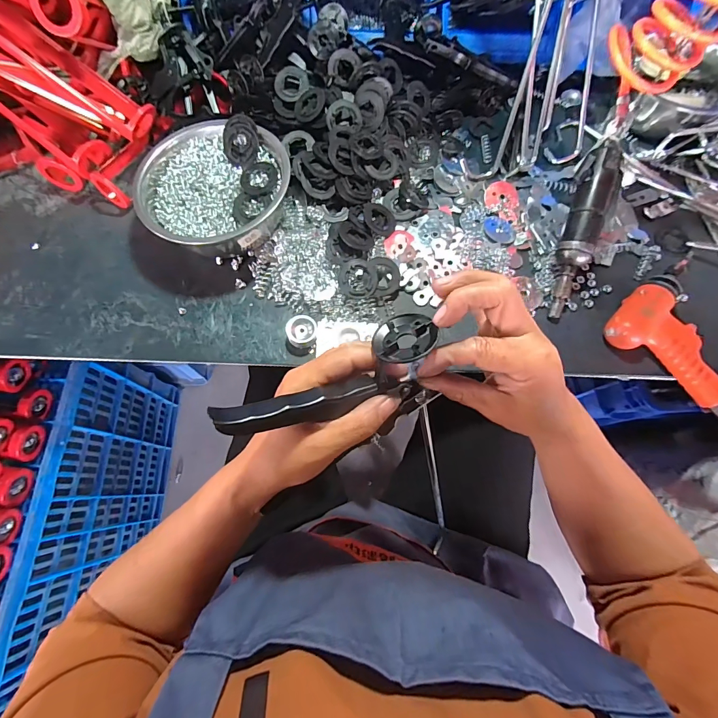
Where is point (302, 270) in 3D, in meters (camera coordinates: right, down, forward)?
(-0.073, -0.114, 0.457)

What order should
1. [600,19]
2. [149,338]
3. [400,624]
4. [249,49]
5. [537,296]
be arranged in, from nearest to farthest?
[400,624] → [149,338] → [537,296] → [249,49] → [600,19]

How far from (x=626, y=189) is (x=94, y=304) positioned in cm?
76.2

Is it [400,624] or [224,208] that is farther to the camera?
[224,208]

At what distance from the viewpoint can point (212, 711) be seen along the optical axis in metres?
0.201

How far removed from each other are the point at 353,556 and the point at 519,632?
0.145 m

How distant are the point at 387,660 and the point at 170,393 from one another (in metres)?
0.871

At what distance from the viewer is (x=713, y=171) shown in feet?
1.839

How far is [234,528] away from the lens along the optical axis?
274 millimetres

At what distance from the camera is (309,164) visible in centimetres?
45.7

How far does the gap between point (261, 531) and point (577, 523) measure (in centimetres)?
32.3

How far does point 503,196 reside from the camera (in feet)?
1.688

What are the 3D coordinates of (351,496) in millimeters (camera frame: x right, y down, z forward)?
(-23, 334, 921)

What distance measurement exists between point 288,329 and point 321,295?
0.204ft

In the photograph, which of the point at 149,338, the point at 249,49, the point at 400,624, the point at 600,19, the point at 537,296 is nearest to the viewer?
the point at 400,624

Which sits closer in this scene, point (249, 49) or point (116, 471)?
point (249, 49)

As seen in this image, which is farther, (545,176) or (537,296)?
(545,176)

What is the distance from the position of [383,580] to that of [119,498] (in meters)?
0.676

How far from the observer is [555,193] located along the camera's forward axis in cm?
54.0

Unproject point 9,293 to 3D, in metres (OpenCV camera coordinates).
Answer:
(-0.444, -0.084, 0.440)

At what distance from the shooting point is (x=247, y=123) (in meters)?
0.441

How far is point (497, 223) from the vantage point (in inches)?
19.96

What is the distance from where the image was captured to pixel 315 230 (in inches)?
18.63
